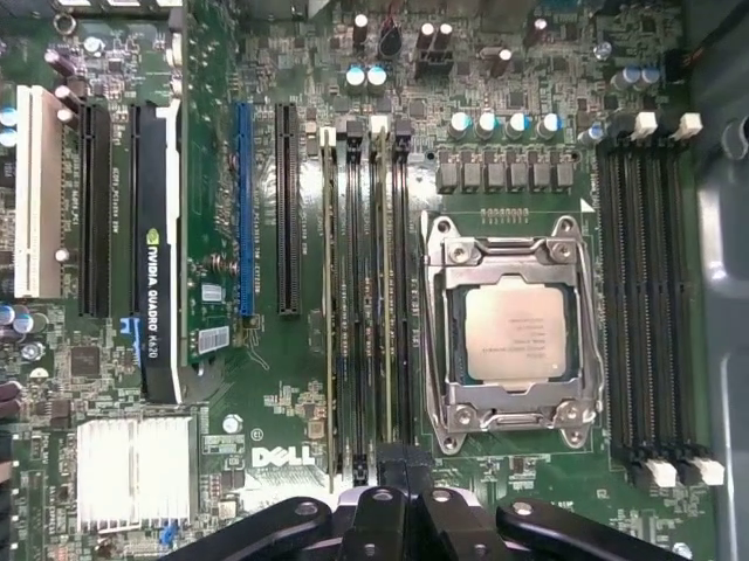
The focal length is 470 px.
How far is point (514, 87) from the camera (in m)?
0.211
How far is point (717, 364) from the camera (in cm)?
20.3
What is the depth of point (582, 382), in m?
0.201
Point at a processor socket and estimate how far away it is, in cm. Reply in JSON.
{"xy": [510, 345], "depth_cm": 19.7}
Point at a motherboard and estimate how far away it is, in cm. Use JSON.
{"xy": [313, 234], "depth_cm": 20.2}
